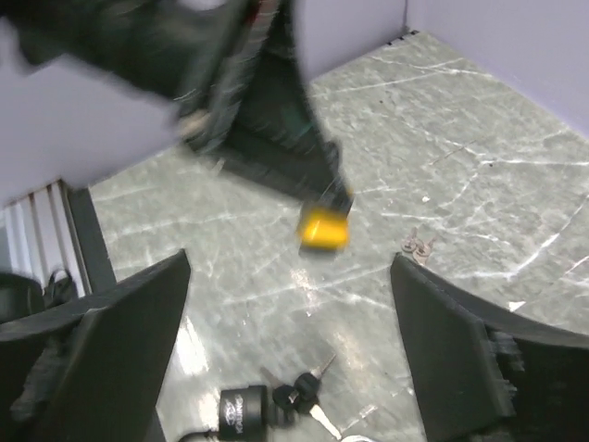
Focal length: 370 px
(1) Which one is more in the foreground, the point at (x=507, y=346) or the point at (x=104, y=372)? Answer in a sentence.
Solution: The point at (x=507, y=346) sits closer.
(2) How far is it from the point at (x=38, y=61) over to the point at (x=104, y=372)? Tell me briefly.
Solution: Approximately 19.0 cm.
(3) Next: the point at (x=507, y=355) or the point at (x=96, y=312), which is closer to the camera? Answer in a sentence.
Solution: It looks like the point at (x=507, y=355) is nearer.
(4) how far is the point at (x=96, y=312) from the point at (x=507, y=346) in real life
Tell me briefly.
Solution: About 8.8 cm apart.
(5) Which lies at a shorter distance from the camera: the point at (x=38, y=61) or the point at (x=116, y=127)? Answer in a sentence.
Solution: It looks like the point at (x=38, y=61) is nearer.
